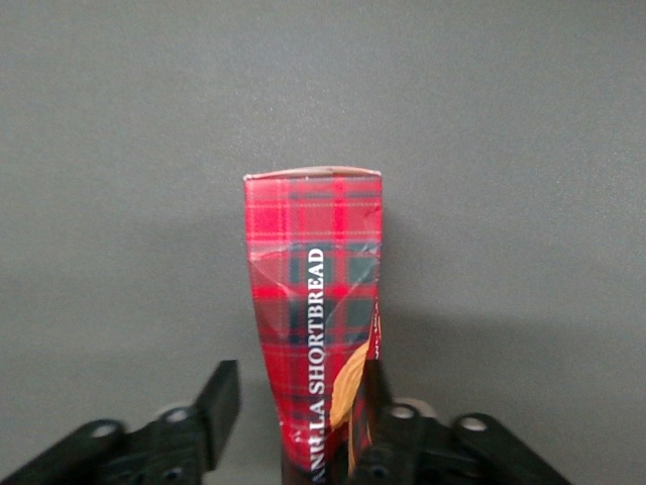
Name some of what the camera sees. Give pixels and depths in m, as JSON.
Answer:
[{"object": "red cookie box", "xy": [314, 262], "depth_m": 0.109}]

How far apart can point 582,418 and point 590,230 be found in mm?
105

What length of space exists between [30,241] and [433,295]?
0.235m

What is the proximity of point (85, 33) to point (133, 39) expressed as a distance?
0.093 feet

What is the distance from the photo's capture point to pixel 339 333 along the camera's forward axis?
112mm

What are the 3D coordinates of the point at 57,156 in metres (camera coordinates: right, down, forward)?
(-0.156, -0.053, 0.225)

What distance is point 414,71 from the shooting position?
0.215 metres

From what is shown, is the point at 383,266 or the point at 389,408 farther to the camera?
the point at 383,266

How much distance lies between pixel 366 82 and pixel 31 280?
0.225m

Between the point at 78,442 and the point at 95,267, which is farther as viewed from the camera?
the point at 95,267

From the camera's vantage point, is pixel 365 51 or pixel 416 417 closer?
pixel 416 417

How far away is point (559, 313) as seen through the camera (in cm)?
21.6

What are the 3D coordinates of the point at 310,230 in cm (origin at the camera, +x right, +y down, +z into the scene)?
(-0.4, -0.5, 10.8)

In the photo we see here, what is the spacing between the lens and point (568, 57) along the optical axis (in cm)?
21.1

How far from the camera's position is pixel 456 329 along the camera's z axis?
218 millimetres

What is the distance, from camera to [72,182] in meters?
0.225

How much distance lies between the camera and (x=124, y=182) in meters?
0.224

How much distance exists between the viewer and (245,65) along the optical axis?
8.62 inches
